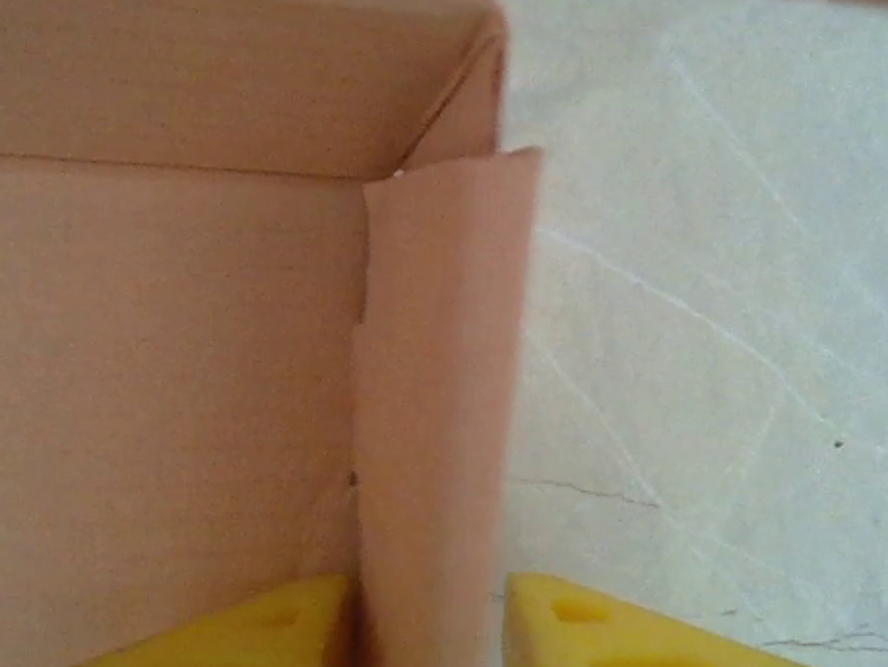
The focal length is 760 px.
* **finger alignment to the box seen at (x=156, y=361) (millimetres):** left 31, then up 30
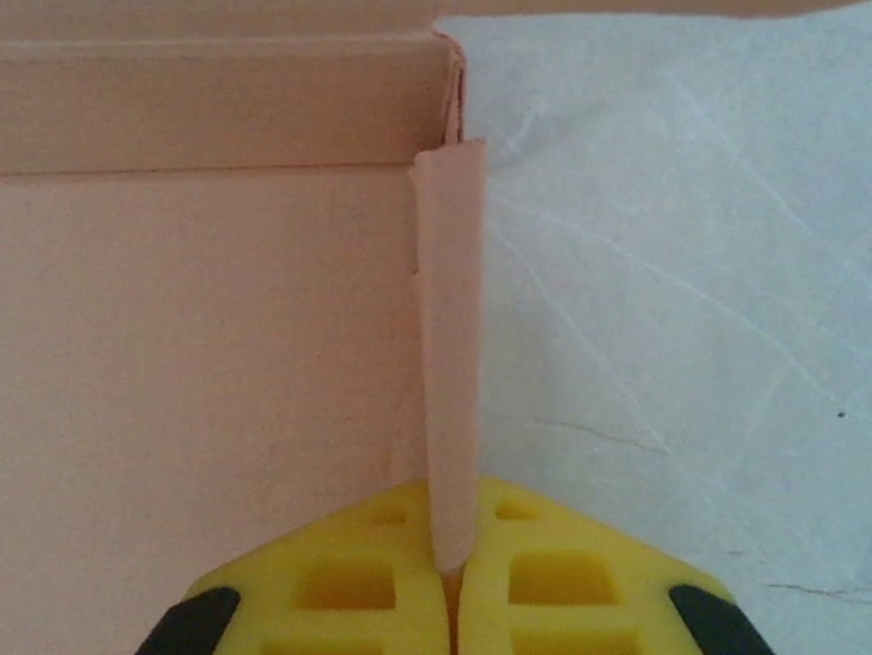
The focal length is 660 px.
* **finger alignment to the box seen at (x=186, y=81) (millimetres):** left 38, then up 55
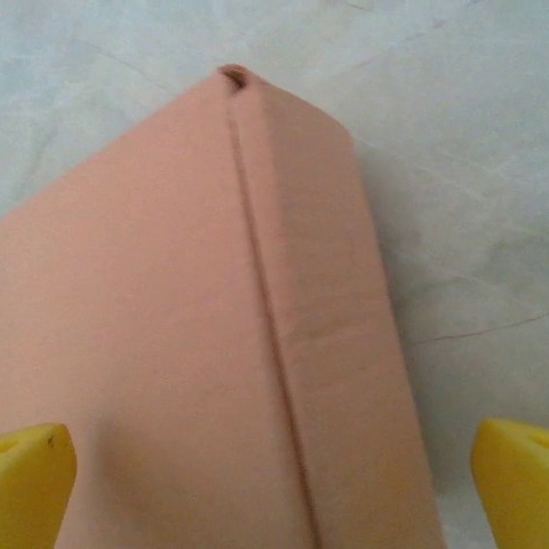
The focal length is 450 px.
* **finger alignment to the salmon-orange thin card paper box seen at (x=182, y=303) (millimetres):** left 17, then up 30
